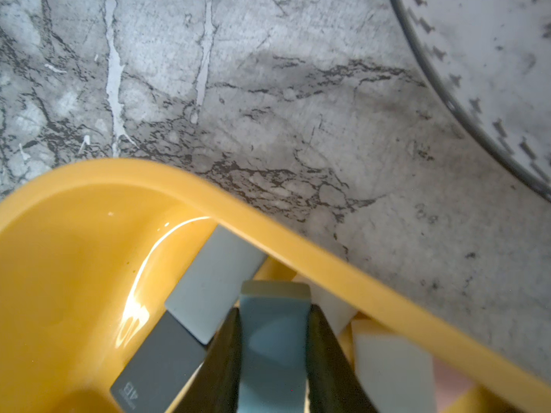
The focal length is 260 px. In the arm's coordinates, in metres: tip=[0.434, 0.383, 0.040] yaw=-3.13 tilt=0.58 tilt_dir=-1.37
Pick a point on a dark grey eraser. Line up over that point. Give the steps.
Dark grey eraser: pixel (165, 362)
Going straight down, the gripper lands at: (277, 323)
Gap right in the picture ≈ -0.049 m
Gap up in the picture ≈ -0.022 m
Picture right, in the arm's axes = (cos(yaw), sin(yaw)) = (cos(-3.13), sin(-3.13)) = (-1.000, -0.012)
Picture up, in the arm's axes = (-sin(yaw), cos(yaw)) = (0.012, -1.000)
Move = gap right × picture right + gap up × picture up = -0.049 × (-1.000, -0.012) + (-0.022) × (0.012, -1.000) = (0.049, 0.023) m
New position = tip + move = (0.434, 0.383) + (0.049, 0.023) = (0.483, 0.406) m
Length of the move = √(0.049² + 0.023²) = 0.054 m
Lined up before the move (within 0.02 m)? 0.054 ≥ 0.02, so no
